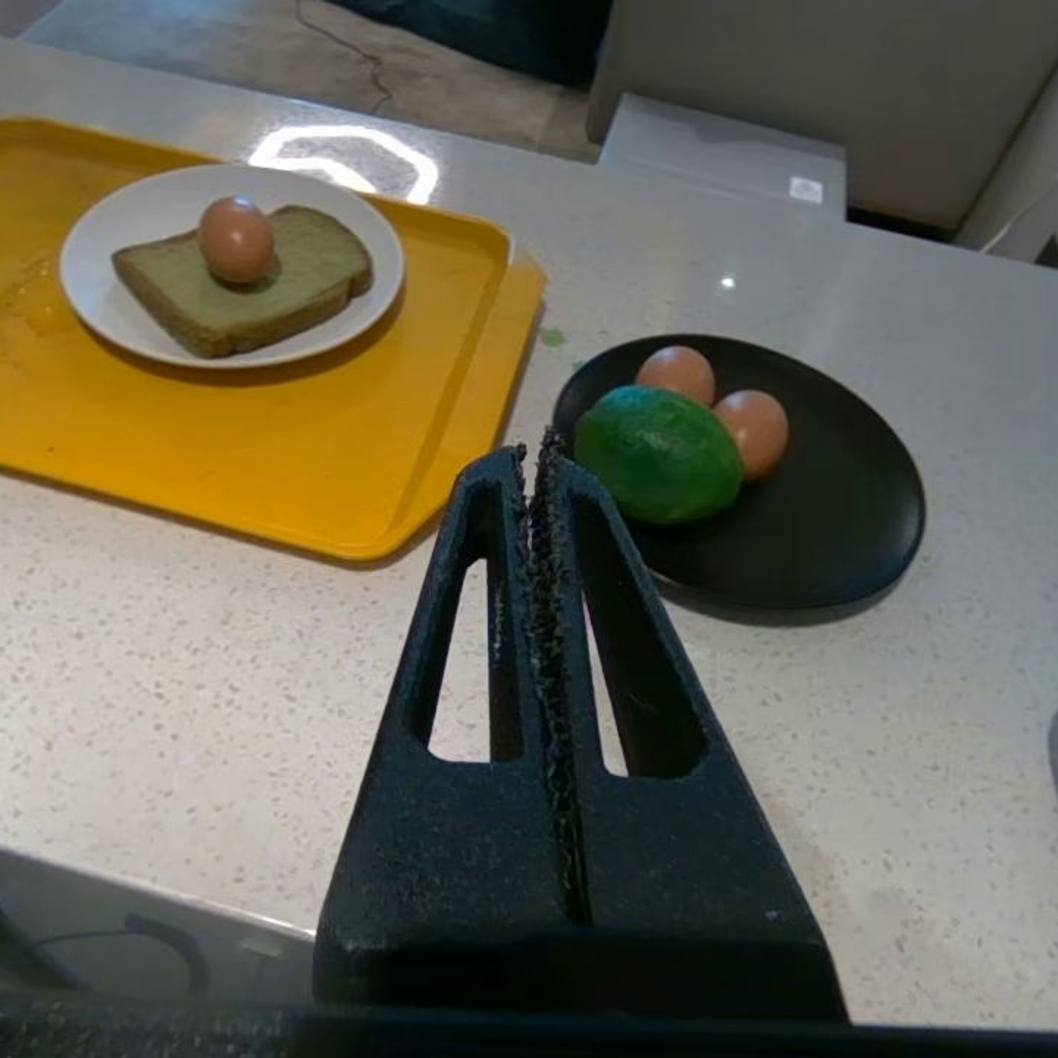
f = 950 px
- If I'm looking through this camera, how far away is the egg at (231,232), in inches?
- Close to 20.9 in.
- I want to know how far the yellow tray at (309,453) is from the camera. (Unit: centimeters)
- Roughly 50.2 cm from the viewpoint.
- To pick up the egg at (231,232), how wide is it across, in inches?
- 1.7 in, roughly.
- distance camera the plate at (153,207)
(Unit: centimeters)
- Depth: 59.8 cm.
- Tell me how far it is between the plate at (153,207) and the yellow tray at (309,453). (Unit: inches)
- Around 8.7 in.
